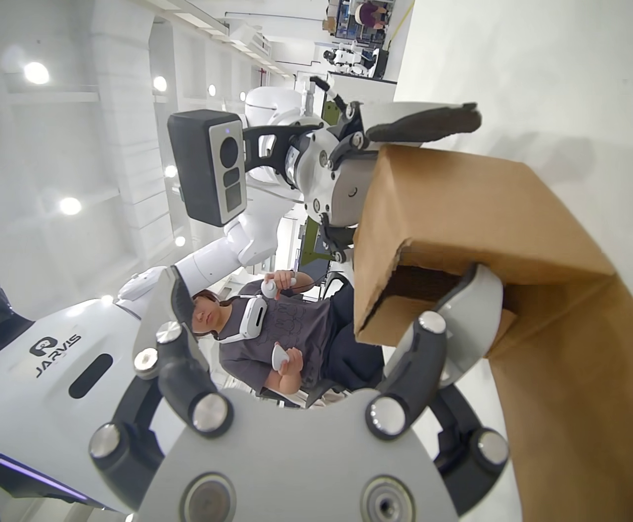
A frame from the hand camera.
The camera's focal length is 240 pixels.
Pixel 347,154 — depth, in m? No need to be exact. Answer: around 0.16 m
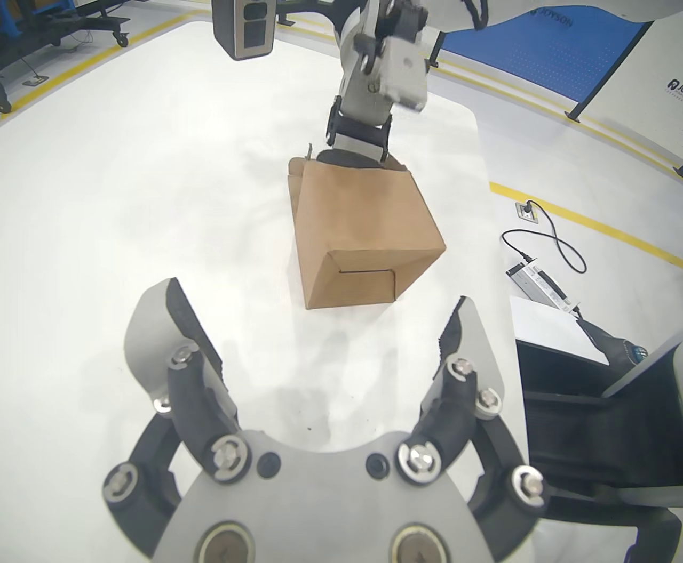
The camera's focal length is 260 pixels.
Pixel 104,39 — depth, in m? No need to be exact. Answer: around 1.65 m
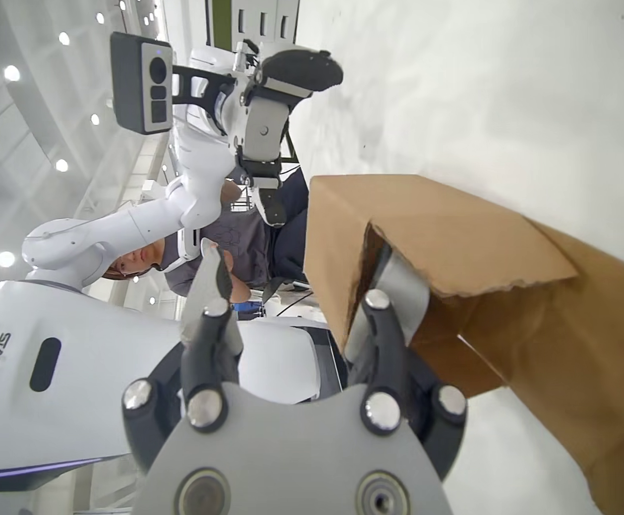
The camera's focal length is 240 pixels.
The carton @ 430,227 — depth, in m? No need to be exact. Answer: around 0.09 m
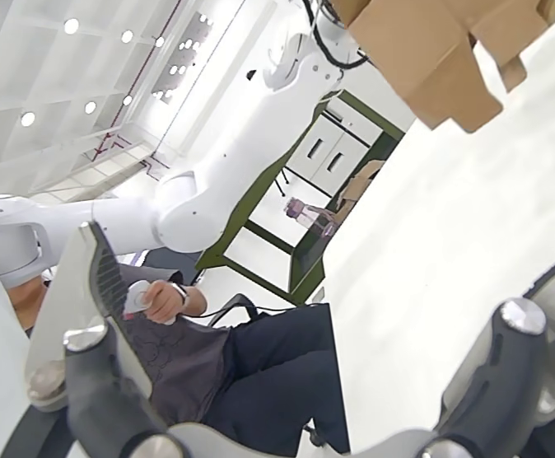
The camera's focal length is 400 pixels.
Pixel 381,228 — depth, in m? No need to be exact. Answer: around 0.63 m
